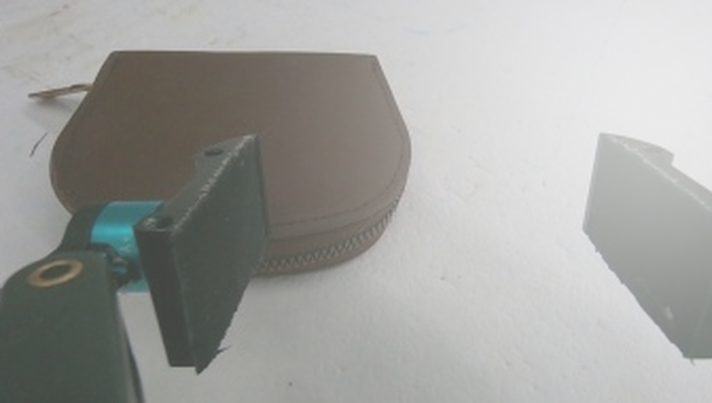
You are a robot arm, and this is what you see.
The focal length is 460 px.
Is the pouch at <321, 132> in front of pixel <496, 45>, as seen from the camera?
Yes
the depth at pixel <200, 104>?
152 mm
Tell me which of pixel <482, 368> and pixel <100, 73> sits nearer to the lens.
Pixel <482, 368>
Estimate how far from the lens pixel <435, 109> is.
204 mm
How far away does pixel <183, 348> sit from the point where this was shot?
73 mm
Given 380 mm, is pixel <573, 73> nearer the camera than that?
Yes
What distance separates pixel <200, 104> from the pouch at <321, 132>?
40 mm
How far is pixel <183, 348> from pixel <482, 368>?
92 mm
